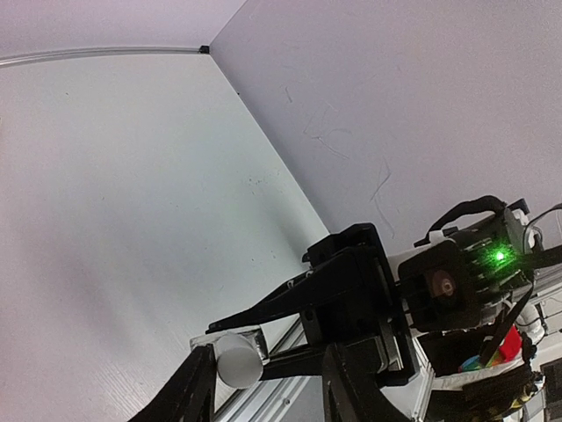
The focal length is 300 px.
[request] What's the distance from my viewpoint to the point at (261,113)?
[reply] 32.3 inches
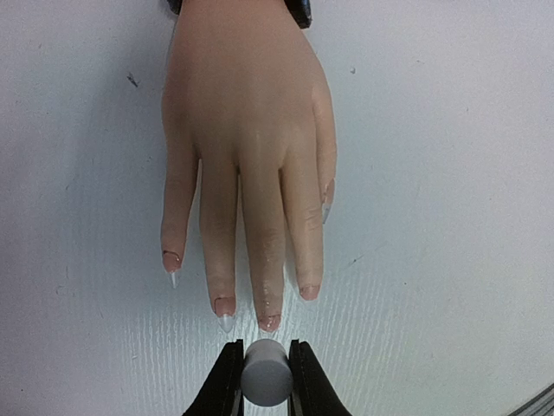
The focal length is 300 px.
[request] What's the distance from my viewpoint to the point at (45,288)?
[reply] 5.1 inches
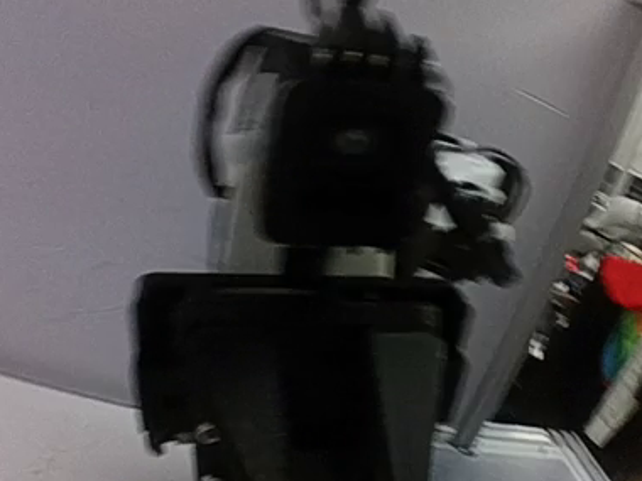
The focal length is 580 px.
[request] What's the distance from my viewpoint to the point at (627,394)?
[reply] 50.6 inches
